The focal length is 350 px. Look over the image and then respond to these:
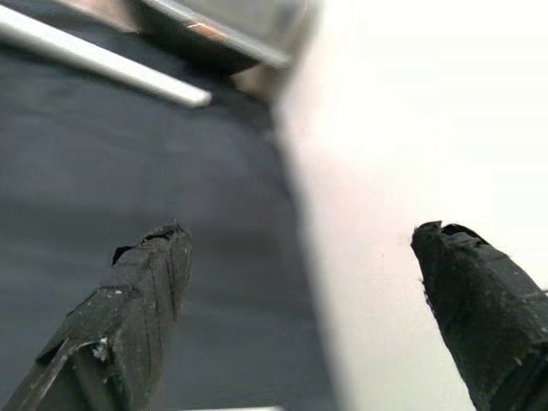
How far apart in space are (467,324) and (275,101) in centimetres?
80.8

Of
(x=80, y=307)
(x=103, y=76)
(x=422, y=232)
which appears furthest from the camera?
(x=103, y=76)

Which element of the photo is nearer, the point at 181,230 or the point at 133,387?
the point at 133,387

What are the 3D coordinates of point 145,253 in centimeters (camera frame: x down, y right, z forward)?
(1.2, -3.0, 8.1)

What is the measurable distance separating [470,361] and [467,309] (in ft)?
0.036

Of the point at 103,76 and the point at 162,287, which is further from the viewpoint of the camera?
the point at 103,76

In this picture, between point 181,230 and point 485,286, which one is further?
point 181,230

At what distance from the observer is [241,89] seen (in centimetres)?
84.0

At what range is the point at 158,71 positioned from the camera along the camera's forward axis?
672 millimetres

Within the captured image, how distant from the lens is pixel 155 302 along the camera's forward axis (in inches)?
3.00

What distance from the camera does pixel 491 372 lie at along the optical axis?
0.069 m

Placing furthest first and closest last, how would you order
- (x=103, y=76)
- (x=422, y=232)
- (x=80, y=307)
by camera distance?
(x=103, y=76)
(x=422, y=232)
(x=80, y=307)

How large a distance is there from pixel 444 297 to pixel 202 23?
740mm

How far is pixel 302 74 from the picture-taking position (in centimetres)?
77.5

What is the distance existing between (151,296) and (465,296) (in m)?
0.070

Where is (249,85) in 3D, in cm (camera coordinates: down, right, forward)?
(-28.7, -6.1, 85.5)

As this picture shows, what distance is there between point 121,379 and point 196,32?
2.519ft

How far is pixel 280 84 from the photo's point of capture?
0.828 metres

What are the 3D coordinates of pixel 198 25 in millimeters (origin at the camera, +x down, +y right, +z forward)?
(-355, -154, 692)

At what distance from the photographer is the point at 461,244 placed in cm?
8.4

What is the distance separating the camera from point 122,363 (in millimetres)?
62

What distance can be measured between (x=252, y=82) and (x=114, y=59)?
37.1cm

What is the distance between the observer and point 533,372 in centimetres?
6.1
